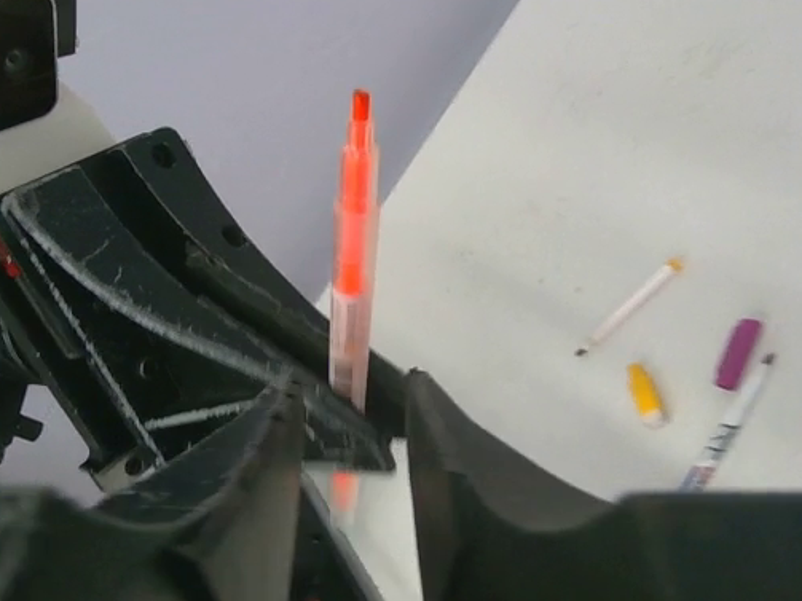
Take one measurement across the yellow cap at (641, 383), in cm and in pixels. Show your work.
Real size ≈ 3.9 cm
Edges: (633, 362), (655, 421)
Size in the image = √((655 − 633)² + (421 − 362)²) = 63 px
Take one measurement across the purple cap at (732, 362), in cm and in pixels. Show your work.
Real size ≈ 4.4 cm
Edges: (722, 389), (752, 317)
Size in the image = √((752 − 722)² + (389 − 317)²) = 78 px
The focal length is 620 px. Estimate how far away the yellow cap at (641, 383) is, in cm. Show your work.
Distance from the camera = focal length × real size ÷ size in the image = 620 × 3.9 ÷ 63 = 38.4 cm
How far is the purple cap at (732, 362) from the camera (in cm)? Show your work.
Distance from the camera = focal length × real size ÷ size in the image = 620 × 4.4 ÷ 78 = 35.0 cm
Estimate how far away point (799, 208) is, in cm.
36.1
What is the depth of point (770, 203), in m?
0.375
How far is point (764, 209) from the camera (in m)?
0.375
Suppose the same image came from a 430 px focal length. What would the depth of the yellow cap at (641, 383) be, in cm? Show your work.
Distance from the camera = focal length × real size ÷ size in the image = 430 × 3.9 ÷ 63 = 26.6 cm
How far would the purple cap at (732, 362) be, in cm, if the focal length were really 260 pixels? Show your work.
Distance from the camera = focal length × real size ÷ size in the image = 260 × 4.4 ÷ 78 = 14.7 cm
